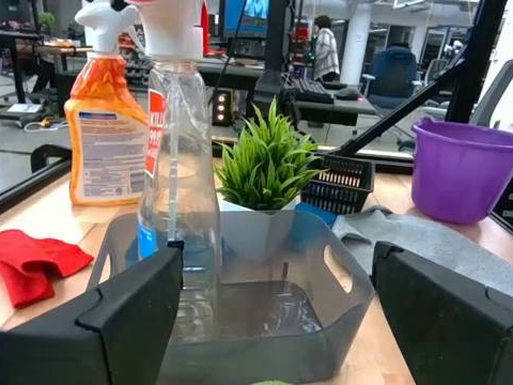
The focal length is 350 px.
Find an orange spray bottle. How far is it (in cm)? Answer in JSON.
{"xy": [107, 116], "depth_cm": 45.3}
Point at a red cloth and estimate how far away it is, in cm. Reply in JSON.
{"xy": [28, 257], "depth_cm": 31.9}
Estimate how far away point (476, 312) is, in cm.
6.5
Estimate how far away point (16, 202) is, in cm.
48.7
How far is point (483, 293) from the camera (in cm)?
7.1
